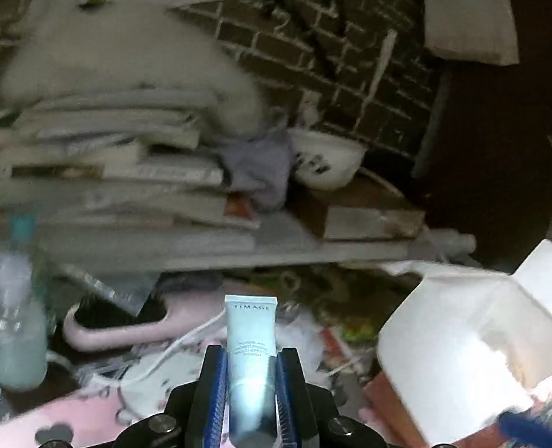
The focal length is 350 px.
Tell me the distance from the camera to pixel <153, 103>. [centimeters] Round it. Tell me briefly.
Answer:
Around 34cm.
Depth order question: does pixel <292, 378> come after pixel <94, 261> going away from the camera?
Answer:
no
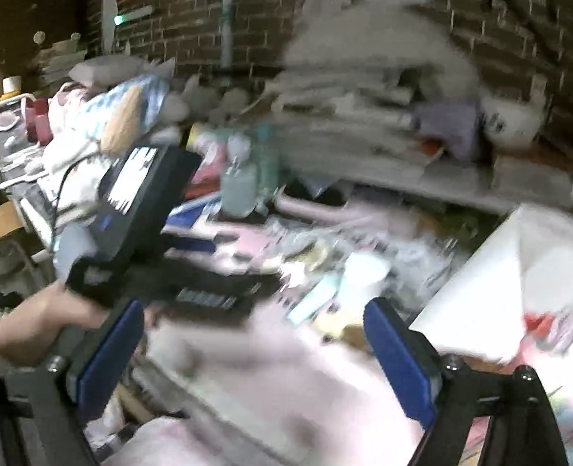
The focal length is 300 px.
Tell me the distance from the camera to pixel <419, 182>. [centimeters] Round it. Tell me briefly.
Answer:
Around 34cm.
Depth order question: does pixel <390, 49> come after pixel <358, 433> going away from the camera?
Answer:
yes
